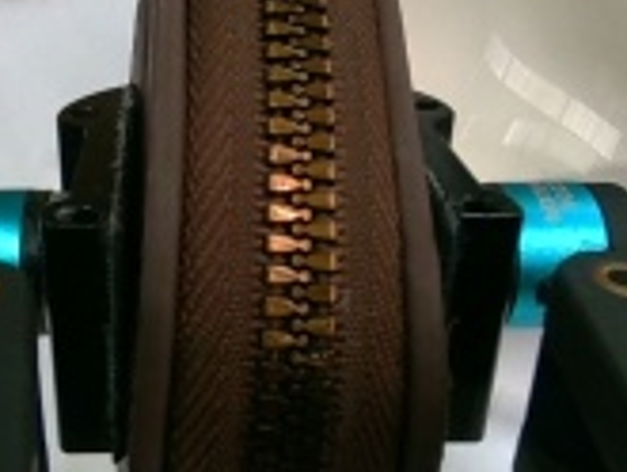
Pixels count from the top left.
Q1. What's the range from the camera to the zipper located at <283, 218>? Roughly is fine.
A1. Somewhere near 3 in.

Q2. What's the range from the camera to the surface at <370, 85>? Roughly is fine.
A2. Somewhere near 3 in.

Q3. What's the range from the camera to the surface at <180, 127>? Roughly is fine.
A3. Somewhere near 3 in.

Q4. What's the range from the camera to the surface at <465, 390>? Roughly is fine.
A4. Somewhere near 4 in.

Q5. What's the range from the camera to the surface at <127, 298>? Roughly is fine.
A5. Somewhere near 3 in.

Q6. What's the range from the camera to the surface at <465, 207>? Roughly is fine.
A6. Somewhere near 4 in.

